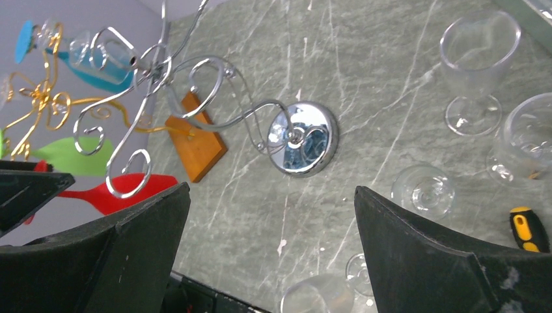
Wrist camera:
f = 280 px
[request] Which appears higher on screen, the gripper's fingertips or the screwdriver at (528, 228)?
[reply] The gripper's fingertips.
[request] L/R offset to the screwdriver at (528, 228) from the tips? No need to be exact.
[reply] Right: 29 cm.
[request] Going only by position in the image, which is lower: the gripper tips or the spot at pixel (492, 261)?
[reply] The spot at pixel (492, 261).
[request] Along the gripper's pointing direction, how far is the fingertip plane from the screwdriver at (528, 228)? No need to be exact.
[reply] 6 cm.
